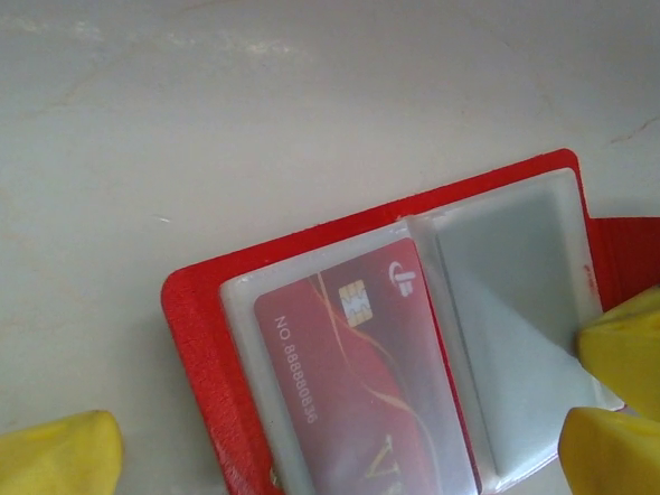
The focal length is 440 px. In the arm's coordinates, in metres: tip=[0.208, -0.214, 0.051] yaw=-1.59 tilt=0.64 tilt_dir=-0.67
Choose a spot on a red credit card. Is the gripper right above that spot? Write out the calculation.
Red credit card: pixel (349, 335)
Going straight down, the gripper lands at: (310, 411)
Error right in the image ≈ 0.012 m
Error up in the image ≈ 0.018 m
Image right, in the arm's axes = (cos(yaw), sin(yaw)) = (cos(-1.59), sin(-1.59)) = (-0.019, -1.000)
Image up, in the arm's axes = (-sin(yaw), cos(yaw)) = (1.000, -0.019)
Move = error right · image right + error up · image up = 0.012 · (-0.019, -1.000) + 0.018 · (1.000, -0.019) = (0.018, -0.012) m
Goal = tip + move = (0.208, -0.214) + (0.018, -0.012) = (0.226, -0.226) m
Distance to move = √(0.018² + (-0.012)²) = 0.022 m
Lined up (within 0.02 m)? 0.022 ≥ 0.02, so no
